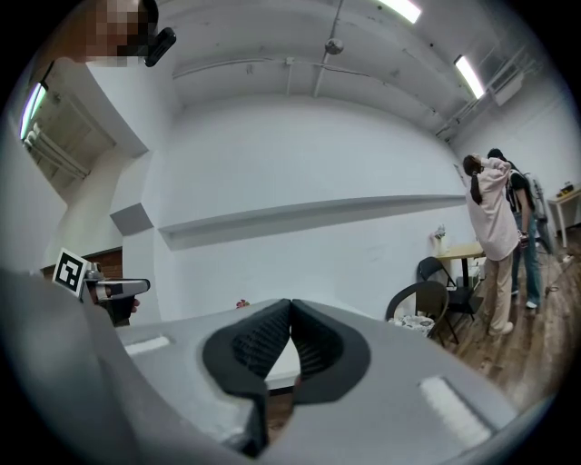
Along the camera's viewing axis, point (335,153) is 1122 millimeters out.
The vector from point (315,232) to point (393,135) has a length of 1824 millimeters.
The distance from point (212,263) to point (335,153) is 1388 millimeters.
The z-distance from the camera to point (388,293) is 1051 millimeters.
Point (315,232) is at a depth of 1095 millimeters.
Relative to the camera, point (212,263) sits at a depth of 938 millimeters.
Going straight from point (305,276) to point (400,153) covers 1848 millimeters.
The depth at point (393,135) is 1400 millimeters.
